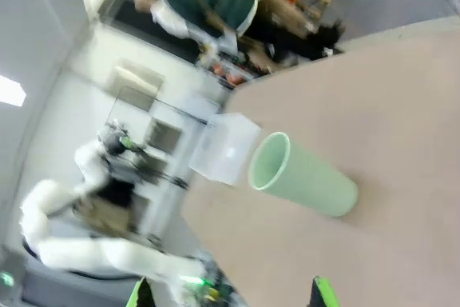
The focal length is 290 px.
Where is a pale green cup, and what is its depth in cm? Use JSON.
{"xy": [285, 170], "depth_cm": 36.1}
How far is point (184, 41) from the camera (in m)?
3.786
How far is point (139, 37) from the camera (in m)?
3.600
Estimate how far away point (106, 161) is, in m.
1.165
